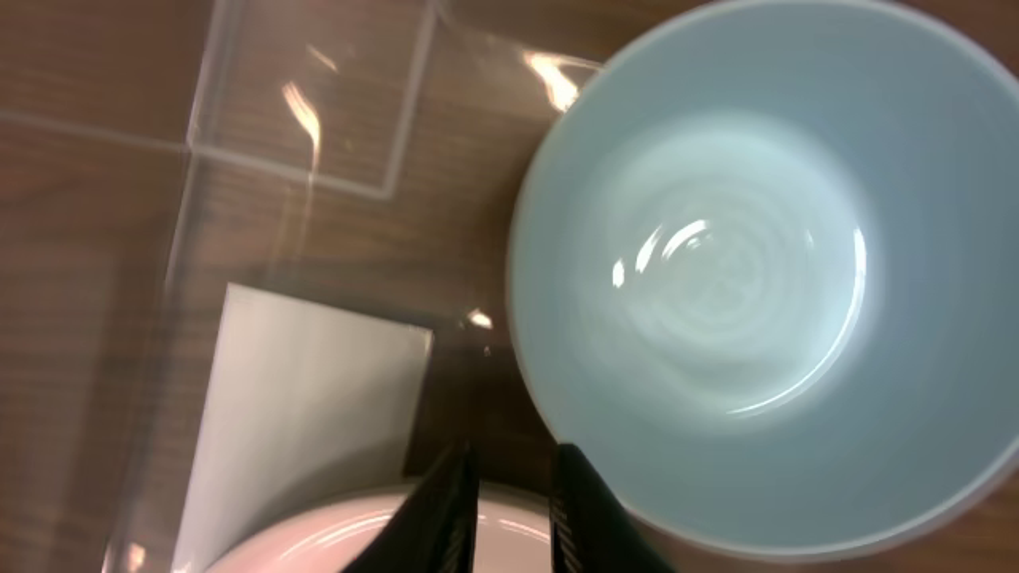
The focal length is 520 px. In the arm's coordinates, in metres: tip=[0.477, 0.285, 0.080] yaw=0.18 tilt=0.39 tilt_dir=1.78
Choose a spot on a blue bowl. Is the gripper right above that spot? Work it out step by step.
Blue bowl: at (766, 260)
Spot straight below the gripper: (508, 379)
Offset right in the image ≈ 0.075 m
Offset up in the image ≈ 0.040 m
Image right, in the arm's axes = (cos(yaw), sin(yaw)) = (cos(0.18), sin(0.18)) = (0.984, 0.179)
Image up, in the arm's axes = (-sin(yaw), cos(yaw)) = (-0.179, 0.984)
Move = offset right · image right + offset up · image up = 0.075 · (0.984, 0.179) + 0.040 · (-0.179, 0.984) = (0.067, 0.053) m
New position = tip + move = (0.477, 0.285) + (0.067, 0.053) = (0.544, 0.338) m
Distance to move = √(0.067² + 0.053²) = 0.085 m
Lined up (within 0.02 m)? 0.085 ≥ 0.02, so no
